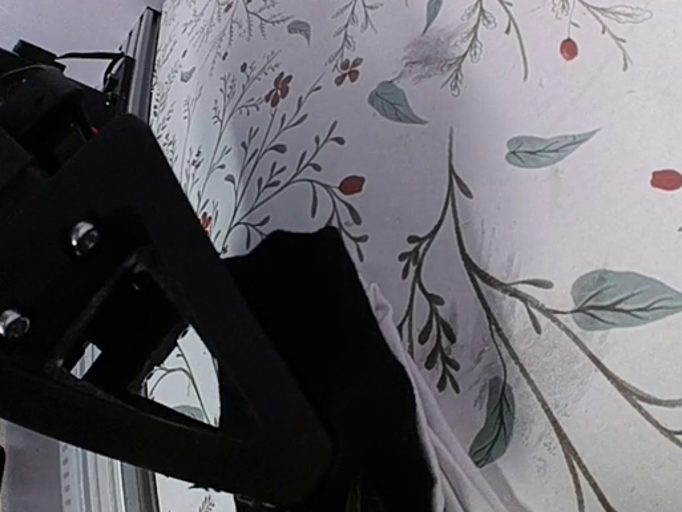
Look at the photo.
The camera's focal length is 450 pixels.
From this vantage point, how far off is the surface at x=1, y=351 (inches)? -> 2.4 in
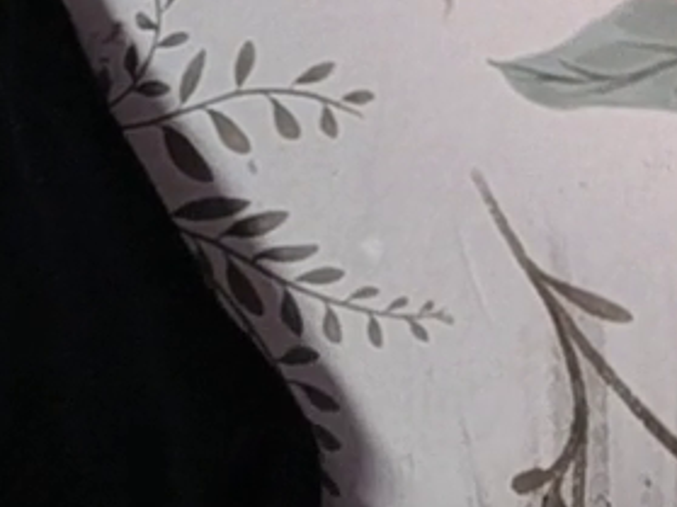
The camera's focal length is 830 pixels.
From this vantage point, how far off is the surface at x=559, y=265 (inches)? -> 3.7 in
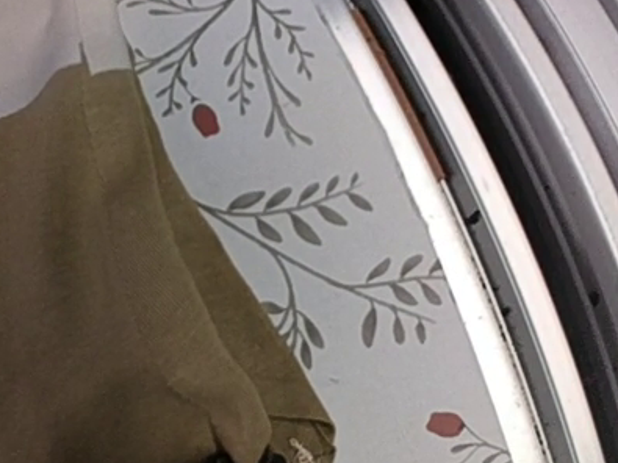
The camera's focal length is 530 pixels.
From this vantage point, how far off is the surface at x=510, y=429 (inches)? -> 4.4 in
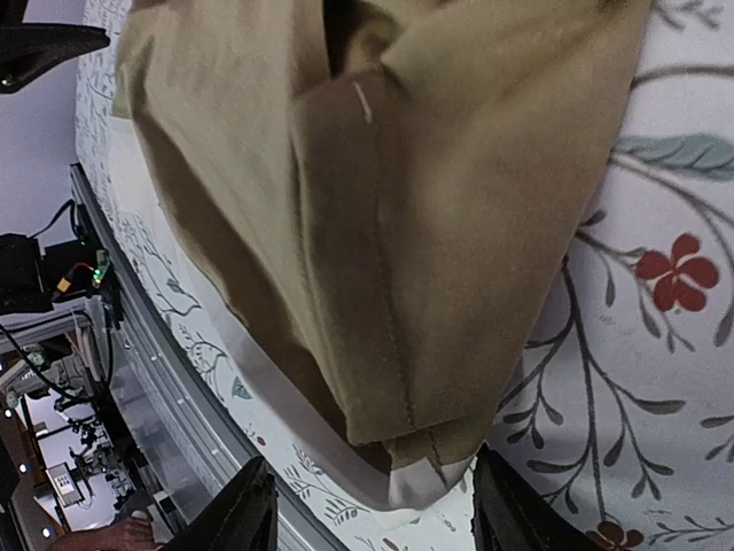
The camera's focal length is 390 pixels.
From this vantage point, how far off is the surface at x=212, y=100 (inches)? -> 5.2 in
